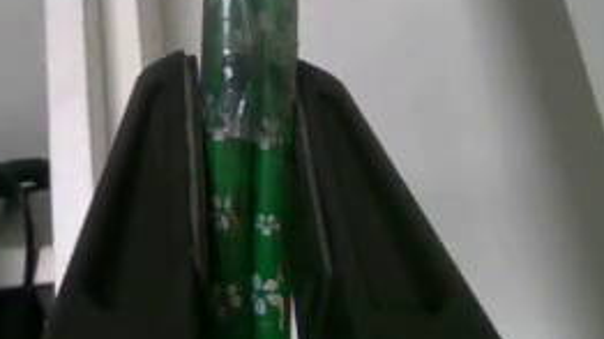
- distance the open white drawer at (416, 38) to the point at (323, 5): 6 centimeters.
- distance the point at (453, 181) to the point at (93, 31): 25 centimeters.
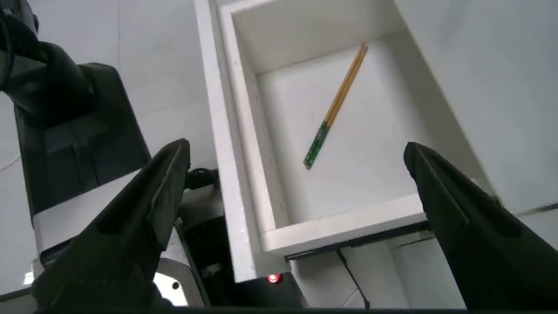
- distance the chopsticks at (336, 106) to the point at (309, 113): 4 centimeters.
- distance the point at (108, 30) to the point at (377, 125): 117 centimeters.
